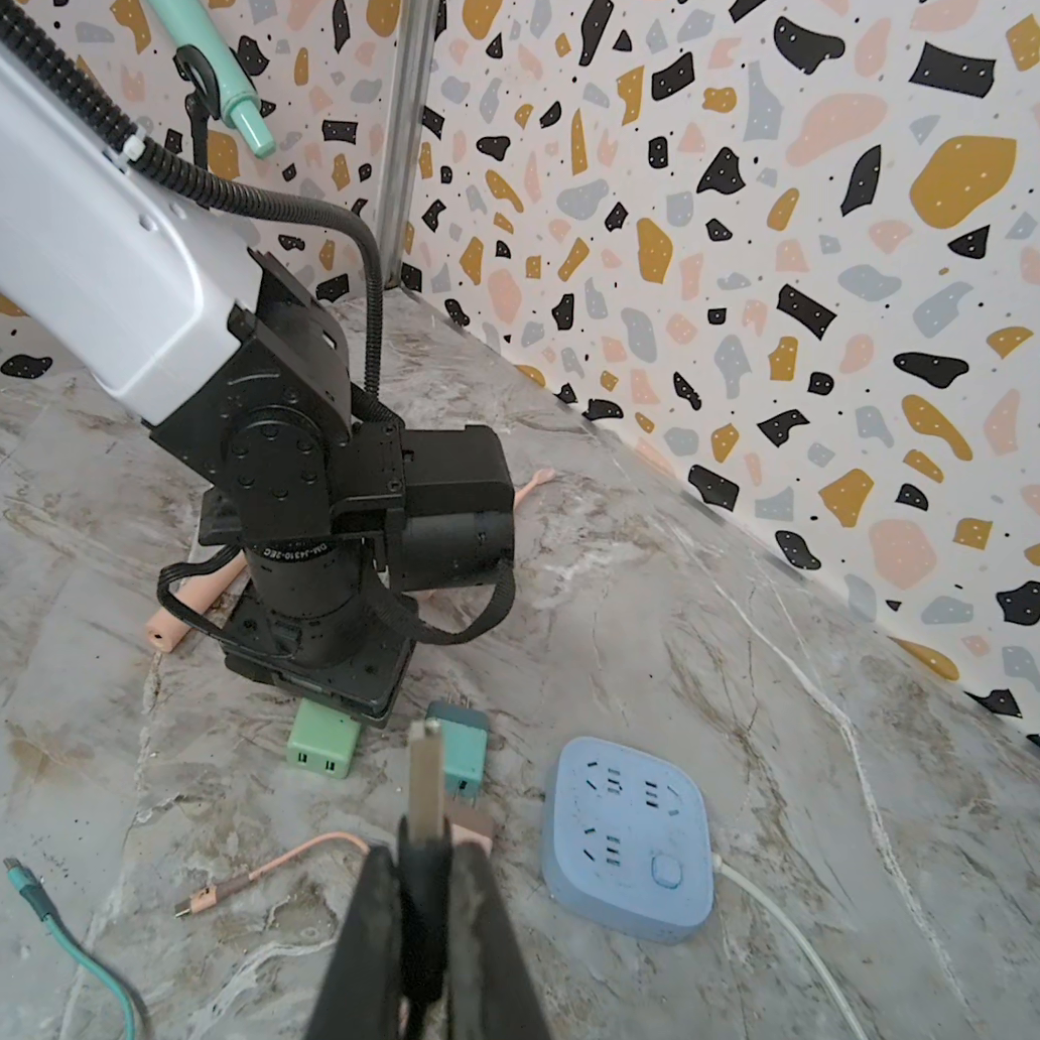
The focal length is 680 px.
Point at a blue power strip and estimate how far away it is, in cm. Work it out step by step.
Pixel: (626, 853)
Edge pixels: (543, 823), (713, 857)
Apparent size = sqrt((713 - 543)^2 + (857 - 823)^2) = 173 px
Real size ≈ 10.5 cm
Distance = focal length * real size / apparent size = 680 * 10.5 / 173 = 41.3 cm
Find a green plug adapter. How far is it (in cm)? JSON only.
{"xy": [321, 737], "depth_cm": 42.1}
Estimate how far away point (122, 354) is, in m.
0.221
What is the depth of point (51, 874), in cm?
36.5
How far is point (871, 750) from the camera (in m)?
0.523
